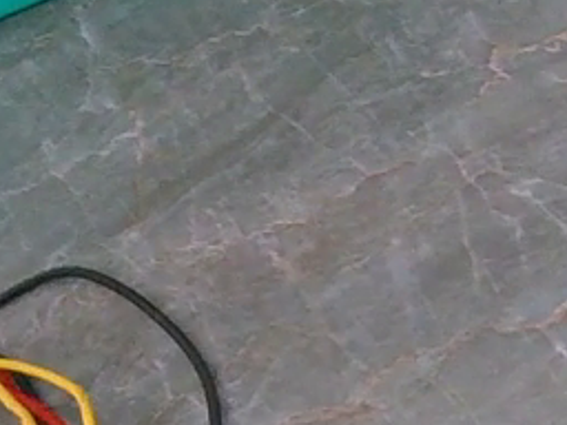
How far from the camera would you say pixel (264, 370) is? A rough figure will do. The depth is 22 cm.
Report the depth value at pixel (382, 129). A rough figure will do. It's about 24 cm away.
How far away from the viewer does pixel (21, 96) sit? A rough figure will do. Approximately 30 cm.
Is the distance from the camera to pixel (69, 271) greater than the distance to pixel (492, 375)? Yes.
